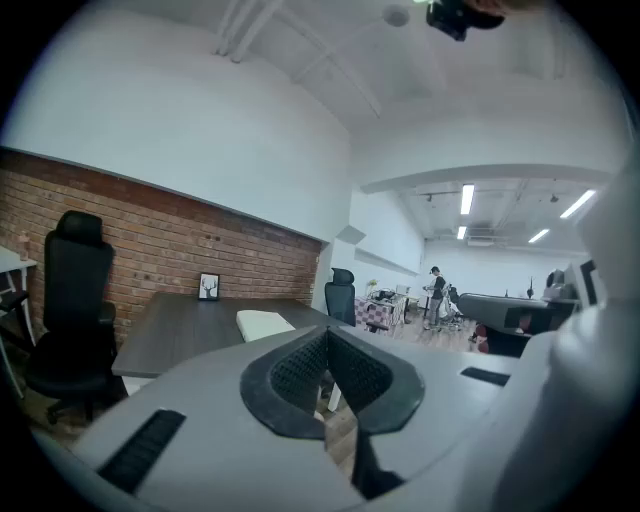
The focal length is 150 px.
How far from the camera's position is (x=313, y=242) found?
1.639 m

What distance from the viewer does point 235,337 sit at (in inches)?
22.14

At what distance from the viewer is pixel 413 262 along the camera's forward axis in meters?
4.176

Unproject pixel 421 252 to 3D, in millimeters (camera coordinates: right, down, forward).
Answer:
(3643, -65, 4986)

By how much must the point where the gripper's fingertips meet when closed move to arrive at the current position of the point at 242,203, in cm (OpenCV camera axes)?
(-57.8, -41.4, 85.4)

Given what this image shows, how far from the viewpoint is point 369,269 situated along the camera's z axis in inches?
98.90

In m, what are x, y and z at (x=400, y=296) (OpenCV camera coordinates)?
(1.171, 0.639, 2.081)

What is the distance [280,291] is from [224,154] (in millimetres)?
1220

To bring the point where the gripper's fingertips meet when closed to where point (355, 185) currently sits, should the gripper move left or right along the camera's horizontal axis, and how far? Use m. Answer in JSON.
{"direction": "right", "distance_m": 0.356}

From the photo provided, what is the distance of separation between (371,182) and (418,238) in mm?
4041

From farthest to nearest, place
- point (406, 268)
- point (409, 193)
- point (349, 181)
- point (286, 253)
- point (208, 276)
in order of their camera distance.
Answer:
point (406, 268)
point (409, 193)
point (349, 181)
point (286, 253)
point (208, 276)

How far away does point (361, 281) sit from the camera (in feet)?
7.675

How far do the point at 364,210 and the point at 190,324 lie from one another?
181.7cm

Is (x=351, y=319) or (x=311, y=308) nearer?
(x=311, y=308)

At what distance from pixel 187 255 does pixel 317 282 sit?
1239mm

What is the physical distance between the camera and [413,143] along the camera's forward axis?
120.0 centimetres

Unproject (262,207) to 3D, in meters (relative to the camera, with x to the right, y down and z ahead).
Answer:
(-0.459, -0.356, 1.071)

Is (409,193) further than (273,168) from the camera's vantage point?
Yes

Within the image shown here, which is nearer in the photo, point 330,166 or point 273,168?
point 273,168

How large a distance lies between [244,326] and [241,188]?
0.898 meters

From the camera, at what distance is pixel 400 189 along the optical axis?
2.934 meters

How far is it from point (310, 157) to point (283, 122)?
423 millimetres

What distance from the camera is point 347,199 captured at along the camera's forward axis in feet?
5.084

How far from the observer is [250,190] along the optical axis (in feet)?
3.252

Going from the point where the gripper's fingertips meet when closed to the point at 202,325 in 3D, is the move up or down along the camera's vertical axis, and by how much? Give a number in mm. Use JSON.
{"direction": "down", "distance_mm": 285}

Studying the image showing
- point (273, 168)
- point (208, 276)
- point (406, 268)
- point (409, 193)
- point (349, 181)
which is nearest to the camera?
point (208, 276)

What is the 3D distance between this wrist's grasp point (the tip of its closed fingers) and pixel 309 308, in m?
1.211
